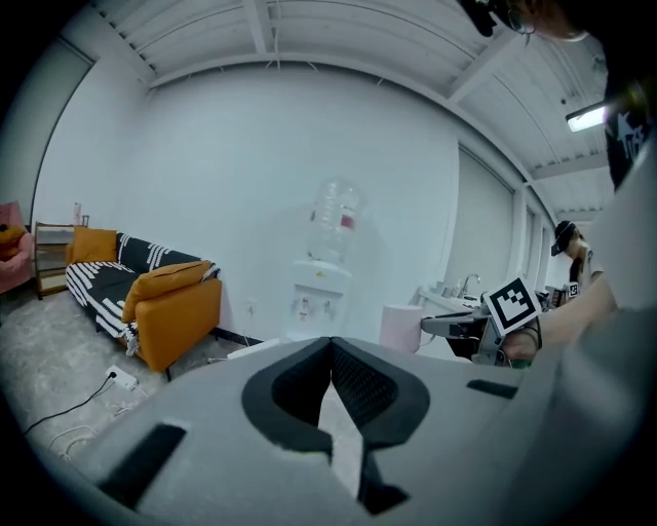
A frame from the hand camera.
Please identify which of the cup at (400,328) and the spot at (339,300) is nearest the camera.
It looks like the cup at (400,328) is nearer.
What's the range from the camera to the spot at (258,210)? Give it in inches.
Approximately 40.9 inches.
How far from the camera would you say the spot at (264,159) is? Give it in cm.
The depth is 100.3 centimeters.
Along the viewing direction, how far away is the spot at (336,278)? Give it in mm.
Approximately 744 millimeters.
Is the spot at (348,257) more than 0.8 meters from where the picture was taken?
yes
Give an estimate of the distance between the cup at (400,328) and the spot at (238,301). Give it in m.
Close to 1.195 meters.
